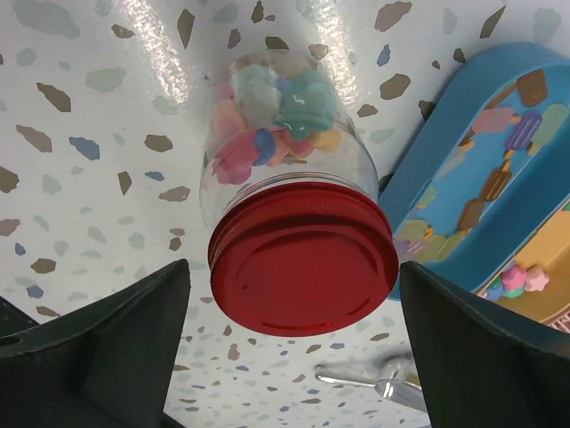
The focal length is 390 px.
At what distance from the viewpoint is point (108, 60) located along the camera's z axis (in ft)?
0.676

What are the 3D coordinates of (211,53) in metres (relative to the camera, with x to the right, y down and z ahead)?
(-0.039, -0.085, 0.209)

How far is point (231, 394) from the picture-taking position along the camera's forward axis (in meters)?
0.454

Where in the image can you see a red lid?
[304,267]

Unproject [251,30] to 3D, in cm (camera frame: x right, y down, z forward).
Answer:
(-1.7, -9.5, 20.4)

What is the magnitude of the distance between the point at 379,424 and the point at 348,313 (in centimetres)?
52.0

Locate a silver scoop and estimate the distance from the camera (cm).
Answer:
(368, 382), 45.9 cm

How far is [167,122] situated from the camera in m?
0.232

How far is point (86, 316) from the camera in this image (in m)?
0.090

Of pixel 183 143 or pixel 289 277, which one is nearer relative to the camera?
pixel 289 277

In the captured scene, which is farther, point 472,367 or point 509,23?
point 509,23

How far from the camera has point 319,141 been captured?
5.64 inches

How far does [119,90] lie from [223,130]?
0.091 m

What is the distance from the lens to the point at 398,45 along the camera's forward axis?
0.217m

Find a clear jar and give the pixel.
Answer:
(279, 142)

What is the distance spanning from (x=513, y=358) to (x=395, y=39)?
0.191m

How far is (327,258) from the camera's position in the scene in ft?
0.407

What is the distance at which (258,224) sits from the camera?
0.380 feet

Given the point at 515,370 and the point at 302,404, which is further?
the point at 302,404

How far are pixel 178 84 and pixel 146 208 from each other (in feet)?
0.302
